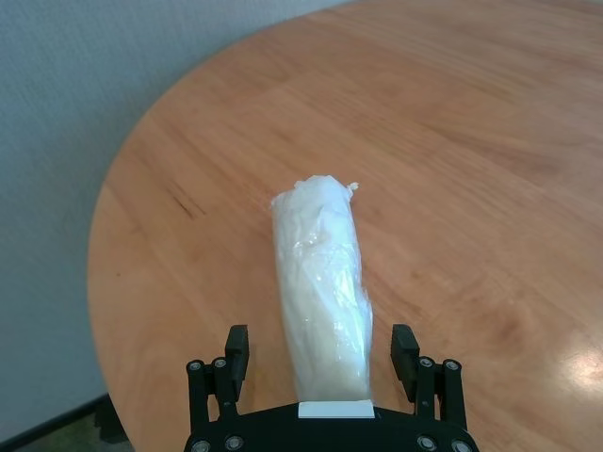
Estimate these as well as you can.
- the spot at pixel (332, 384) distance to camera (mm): 146
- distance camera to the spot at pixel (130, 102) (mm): 446
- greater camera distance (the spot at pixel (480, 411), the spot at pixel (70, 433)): spot at pixel (70, 433)
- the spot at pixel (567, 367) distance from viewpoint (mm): 180
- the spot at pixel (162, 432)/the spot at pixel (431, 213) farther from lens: spot at pixel (431, 213)
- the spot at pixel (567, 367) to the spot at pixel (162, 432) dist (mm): 201
